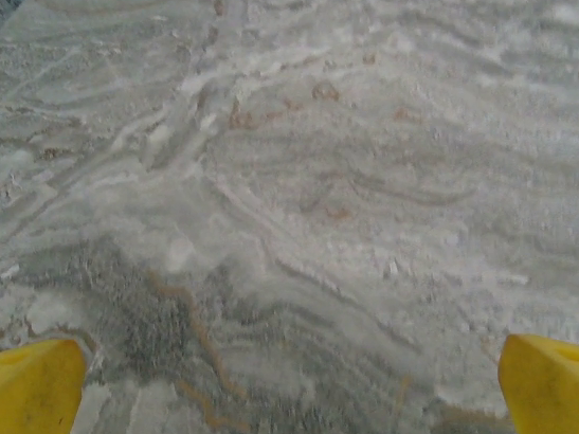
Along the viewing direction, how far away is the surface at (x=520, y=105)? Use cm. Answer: 19.0 centimeters
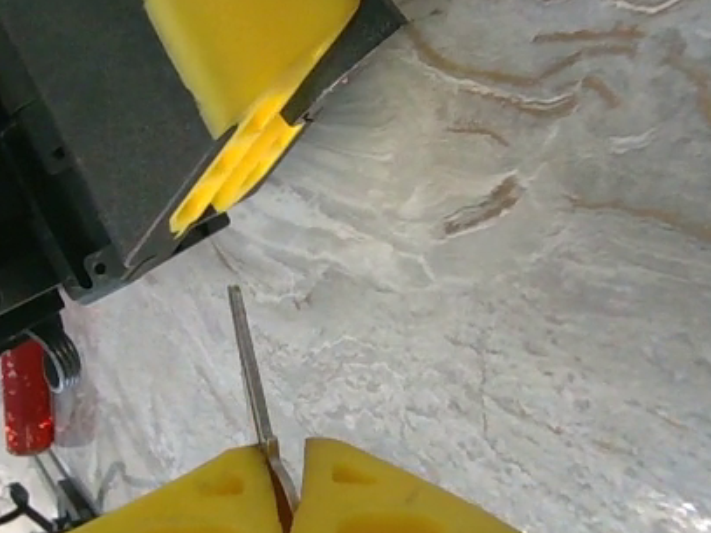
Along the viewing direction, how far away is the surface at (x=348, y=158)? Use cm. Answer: 18.8 centimeters
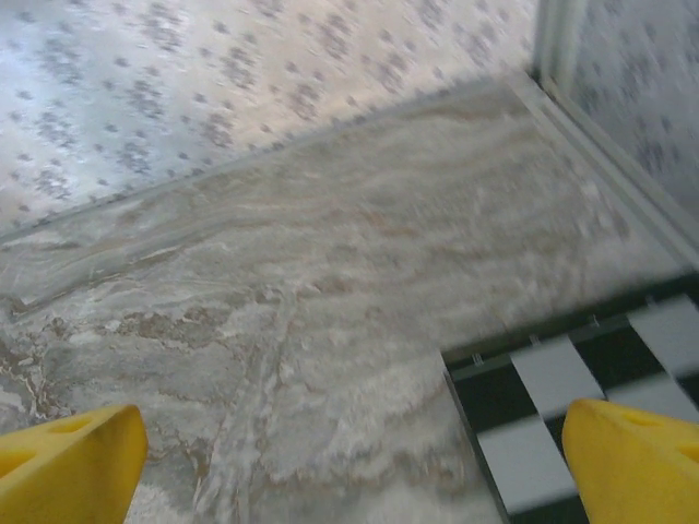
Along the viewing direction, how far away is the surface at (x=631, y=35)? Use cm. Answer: 41.6 centimeters
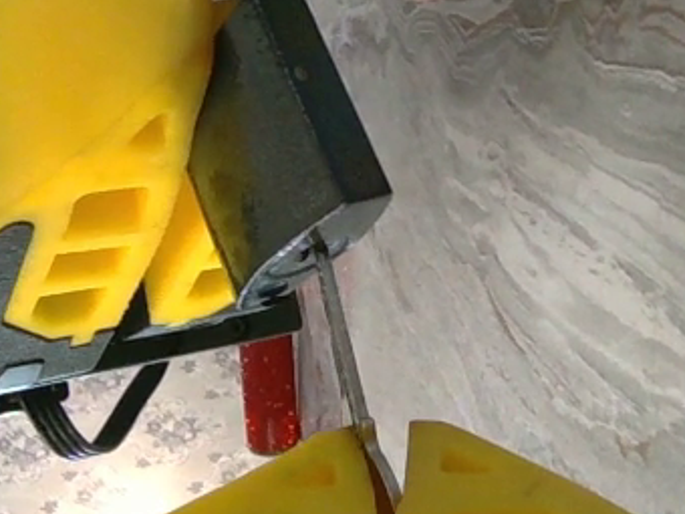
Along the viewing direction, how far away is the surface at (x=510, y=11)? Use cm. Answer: 18.4 centimeters
